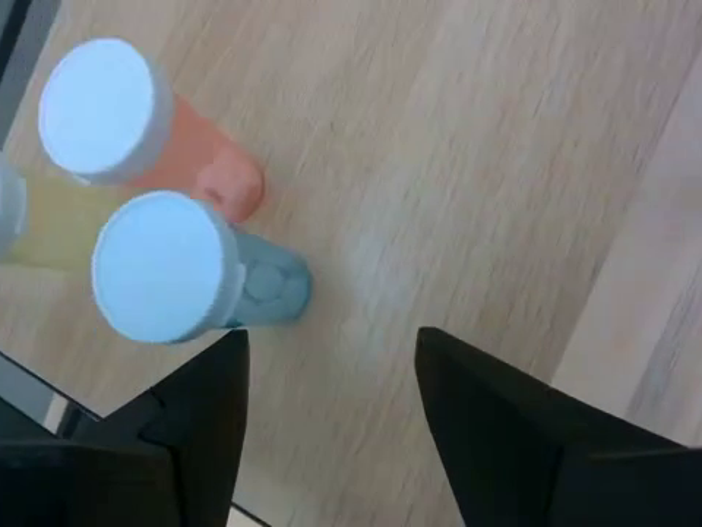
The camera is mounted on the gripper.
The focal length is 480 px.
The z-distance from the camera to the small bottle at (190, 277) is 3.0 inches.
The z-distance from the camera to the white cap at (106, 97) is 3.4 inches.
The width of the white cap at (106, 97) is 1.0 inches.
